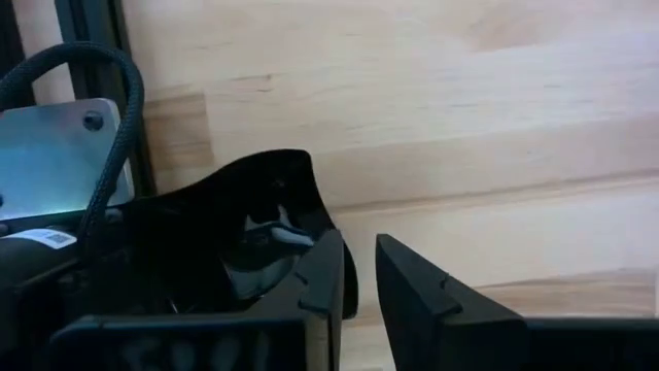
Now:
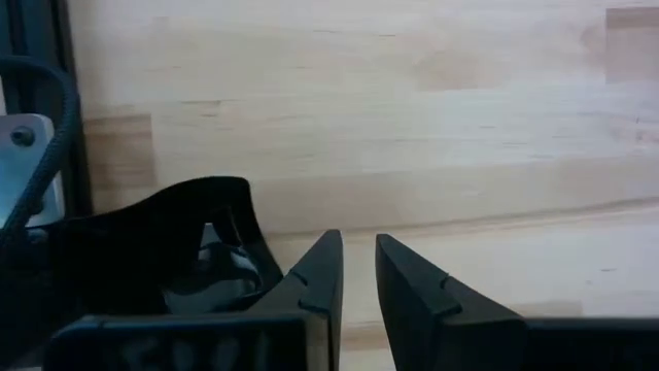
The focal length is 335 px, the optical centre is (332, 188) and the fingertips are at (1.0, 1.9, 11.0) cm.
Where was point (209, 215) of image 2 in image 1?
[271, 190]
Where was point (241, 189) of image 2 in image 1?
[303, 161]
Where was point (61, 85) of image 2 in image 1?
[124, 68]
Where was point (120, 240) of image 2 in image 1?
[187, 218]
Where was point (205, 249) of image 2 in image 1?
[265, 226]
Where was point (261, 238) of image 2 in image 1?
[322, 212]
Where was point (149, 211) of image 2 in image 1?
[212, 189]
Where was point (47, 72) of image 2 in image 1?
[110, 56]
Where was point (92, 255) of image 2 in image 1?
[162, 233]
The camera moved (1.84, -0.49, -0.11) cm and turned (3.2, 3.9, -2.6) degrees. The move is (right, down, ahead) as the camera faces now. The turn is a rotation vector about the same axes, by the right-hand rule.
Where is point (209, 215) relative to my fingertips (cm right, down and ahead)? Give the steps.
Match in image 1: (271, 190)
Lens distortion: small
Corrected for the turn = (271, 190) rotated by (-3.2, -3.9, 2.6) degrees = (247, 206)
Disparity in x = 247 - 209 = 38 px
Pixels from centre = 247 - 332 = -85 px
Depth = (focal length · move right - pixels from centre · move ahead) / disparity = (335 · 1.84 - (-85) · (-0.11)) / 38 = (616.4 - 9.35) / 38 = 607.05 / 38 = 16.0 cm
Right of the camera = (x - centre x) · depth / focal length = (209 - 332) · 16.0 / 335 = -5.9 cm
Down from the camera = (y - centre y) · depth / focal length = (215 - 188) · 16.0 / 335 = 1.3 cm
From the fingertips = (right, down, depth) - fingertips = (-5.9, 1.3, 16.0) - (1.0, 1.9, 11.0) = (-6.9, -0.6, 5.0) cm
Would the fingertips close on that exact spot? no
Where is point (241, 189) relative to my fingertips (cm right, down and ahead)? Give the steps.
Match in image 1: (303, 161)
Lens distortion: small
Corrected for the turn = (303, 161) rotated by (-3.2, -3.9, 2.6) degrees = (281, 178)
Disparity in x = 281 - 241 = 40 px
Pixels from centre = 281 - 332 = -51 px
Depth = (focal length · move right - pixels from centre · move ahead) / disparity = (335 · 1.84 - (-51) · (-0.11)) / 40 = (616.4 - 5.61) / 40 = 610.79 / 40 = 15.3 cm
Right of the camera = (x - centre x) · depth / focal length = (241 - 332) · 15.3 / 335 = -4.2 cm
Down from the camera = (y - centre y) · depth / focal length = (189 - 188) · 15.3 / 335 = 0.0 cm
From the fingertips = (right, down, depth) - fingertips = (-4.2, 0.0, 15.3) - (1.0, 1.9, 11.0) = (-5.2, -1.9, 4.3) cm
Would the fingertips close on that exact spot? no
